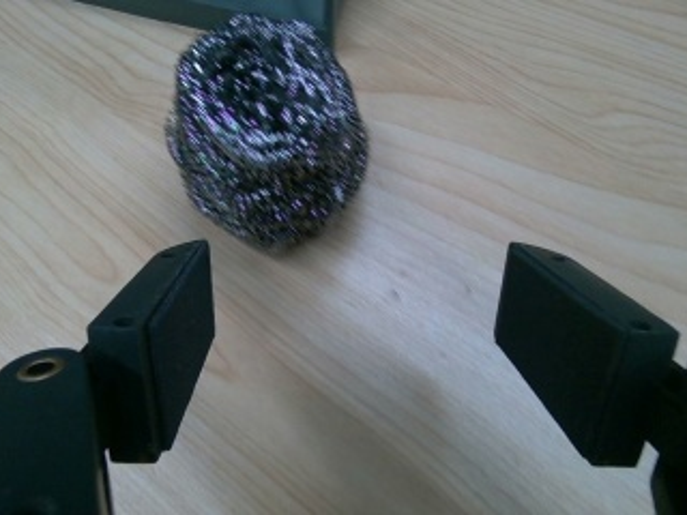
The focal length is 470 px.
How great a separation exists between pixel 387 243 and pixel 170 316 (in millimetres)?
92

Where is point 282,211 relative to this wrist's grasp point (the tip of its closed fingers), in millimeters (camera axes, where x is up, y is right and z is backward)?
(19, -19, -17)

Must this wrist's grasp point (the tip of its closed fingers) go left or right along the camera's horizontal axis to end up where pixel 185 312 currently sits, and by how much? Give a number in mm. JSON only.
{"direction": "left", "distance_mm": 29}

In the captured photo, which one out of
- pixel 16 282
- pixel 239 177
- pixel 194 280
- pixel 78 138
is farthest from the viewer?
pixel 78 138

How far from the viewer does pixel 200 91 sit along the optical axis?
12.1 cm

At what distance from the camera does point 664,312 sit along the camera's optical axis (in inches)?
5.75

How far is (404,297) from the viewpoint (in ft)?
0.475

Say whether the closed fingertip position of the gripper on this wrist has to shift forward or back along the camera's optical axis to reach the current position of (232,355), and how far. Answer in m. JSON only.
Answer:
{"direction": "forward", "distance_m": 0.022}

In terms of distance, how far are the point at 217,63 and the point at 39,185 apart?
0.281 feet

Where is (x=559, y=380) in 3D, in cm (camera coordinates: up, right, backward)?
(-2.0, 3.5, -7.9)

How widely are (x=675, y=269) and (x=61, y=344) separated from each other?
191mm

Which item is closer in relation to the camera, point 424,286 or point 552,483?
point 552,483

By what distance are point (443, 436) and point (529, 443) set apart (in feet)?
0.075

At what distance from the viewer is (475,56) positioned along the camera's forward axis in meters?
0.191

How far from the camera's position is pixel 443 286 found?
0.481 feet

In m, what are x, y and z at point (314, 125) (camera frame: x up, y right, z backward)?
(0.035, -0.008, -0.122)

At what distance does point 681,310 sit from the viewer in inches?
5.78

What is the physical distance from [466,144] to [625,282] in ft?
0.224

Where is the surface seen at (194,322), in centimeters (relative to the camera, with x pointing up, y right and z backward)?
(-1.2, -2.6, -8.1)

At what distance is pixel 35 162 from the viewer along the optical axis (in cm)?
16.3

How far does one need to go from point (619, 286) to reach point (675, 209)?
39 millimetres

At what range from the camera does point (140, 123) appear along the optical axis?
6.76 inches

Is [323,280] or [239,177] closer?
[239,177]

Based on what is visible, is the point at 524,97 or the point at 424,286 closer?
the point at 424,286

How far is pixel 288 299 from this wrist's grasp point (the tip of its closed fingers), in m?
0.036

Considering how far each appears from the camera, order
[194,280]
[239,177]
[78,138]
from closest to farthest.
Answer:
[194,280]
[239,177]
[78,138]

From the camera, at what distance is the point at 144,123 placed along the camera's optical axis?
6.76 inches
